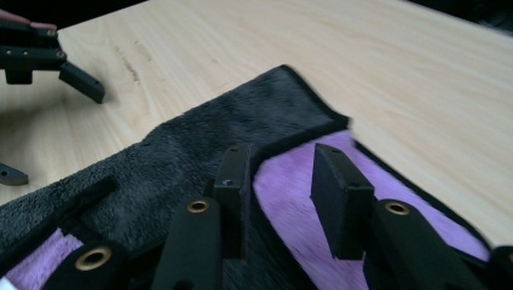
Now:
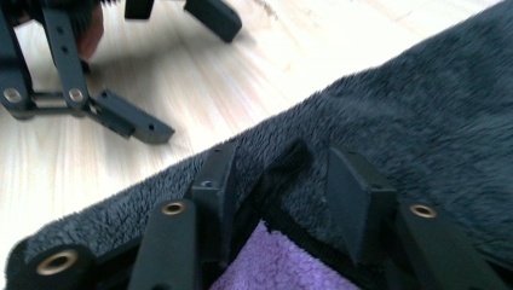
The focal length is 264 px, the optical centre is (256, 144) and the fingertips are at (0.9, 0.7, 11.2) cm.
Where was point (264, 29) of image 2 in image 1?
[128, 92]
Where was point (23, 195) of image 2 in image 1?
out of view
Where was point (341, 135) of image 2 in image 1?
[138, 173]
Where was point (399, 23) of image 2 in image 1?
[215, 92]
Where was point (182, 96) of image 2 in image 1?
[50, 145]
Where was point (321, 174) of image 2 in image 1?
[124, 199]
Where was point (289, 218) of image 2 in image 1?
[84, 226]
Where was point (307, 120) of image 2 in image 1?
[119, 163]
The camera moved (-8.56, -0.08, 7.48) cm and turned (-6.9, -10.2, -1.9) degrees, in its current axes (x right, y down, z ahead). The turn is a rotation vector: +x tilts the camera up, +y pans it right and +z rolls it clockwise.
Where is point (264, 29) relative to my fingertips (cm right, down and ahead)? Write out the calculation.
Same point in image 1: (128, 92)
Lens distortion: small
Corrected for the turn = (128, 92) rotated by (6.9, 10.2, 1.9) degrees = (181, 59)
Shift in x = 181 - 264 = -83 px
Pixels from centre = 181 - 256 = -75 px
Depth = (focal length × move right - pixels from centre × move ahead) / shift = (264 × (-8.56) - (-75) × 7.48) / (-83) = (-2259.84 - (-561)) / (-83) = -1698.84 / (-83) = 20.5 cm
Right of the camera = (x - centre x) × depth / focal length = (264 - 256) × 20.5 / 264 = 0.6 cm
Down from the camera = (y - centre y) × depth / focal length = (29 - 144) × 20.5 / 264 = -8.9 cm
Offset = (right, down, depth) - fingertips = (0.6, -8.9, 20.5) - (0.9, 0.7, 11.2) = (-0.3, -9.6, 9.3) cm
Between the fingers? no
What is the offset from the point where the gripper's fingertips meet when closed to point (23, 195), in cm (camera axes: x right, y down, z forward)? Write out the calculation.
Same point in image 1: out of view, so can't triangulate
Estimated depth ≈ 16.0 cm
Right of the camera = (x - centre x) × depth / focal length = (23 - 256) × 16.0 / 264 = -14.1 cm
Down from the camera = (y - centre y) × depth / focal length = (195 - 144) × 16.0 / 264 = 3.1 cm
Offset = (right, down, depth) - fingertips = (-14.1, 3.1, 16.0) - (0.9, 0.7, 11.2) = (-15.0, 2.4, 4.8) cm
Between the fingers? no
